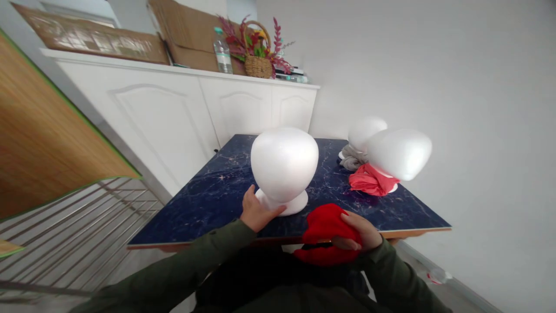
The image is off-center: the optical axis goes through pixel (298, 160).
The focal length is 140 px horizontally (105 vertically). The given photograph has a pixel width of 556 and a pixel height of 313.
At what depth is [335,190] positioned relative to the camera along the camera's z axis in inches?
19.65

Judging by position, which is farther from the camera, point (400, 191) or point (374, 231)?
point (400, 191)

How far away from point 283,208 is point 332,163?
45.1cm

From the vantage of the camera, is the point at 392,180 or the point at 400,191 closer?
the point at 392,180

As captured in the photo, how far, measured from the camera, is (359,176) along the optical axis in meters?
0.492

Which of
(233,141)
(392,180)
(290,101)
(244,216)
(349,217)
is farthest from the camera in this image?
(290,101)

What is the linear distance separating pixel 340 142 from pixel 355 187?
583 mm

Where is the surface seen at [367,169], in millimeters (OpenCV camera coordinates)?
(267, 45, 531)

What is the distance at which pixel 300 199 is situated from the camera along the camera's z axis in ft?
1.343

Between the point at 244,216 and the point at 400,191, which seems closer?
the point at 244,216

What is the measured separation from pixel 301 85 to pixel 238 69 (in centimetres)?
38.4

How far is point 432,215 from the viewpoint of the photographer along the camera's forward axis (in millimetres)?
440

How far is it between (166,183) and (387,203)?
132.3 cm

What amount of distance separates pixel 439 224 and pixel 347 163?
37.8cm

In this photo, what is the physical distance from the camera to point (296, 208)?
0.382 metres

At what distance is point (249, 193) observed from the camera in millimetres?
339

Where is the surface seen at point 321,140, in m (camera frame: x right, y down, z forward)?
(0.158, -0.179, 0.936)

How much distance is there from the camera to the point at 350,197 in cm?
47.4

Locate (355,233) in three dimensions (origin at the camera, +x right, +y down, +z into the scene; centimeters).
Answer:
(8.5, 14.5, 20.5)

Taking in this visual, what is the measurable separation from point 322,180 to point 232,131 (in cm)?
75.9

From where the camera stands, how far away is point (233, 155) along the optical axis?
0.659m

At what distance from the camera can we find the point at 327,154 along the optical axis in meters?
0.762

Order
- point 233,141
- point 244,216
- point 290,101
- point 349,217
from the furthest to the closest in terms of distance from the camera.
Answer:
1. point 290,101
2. point 233,141
3. point 244,216
4. point 349,217
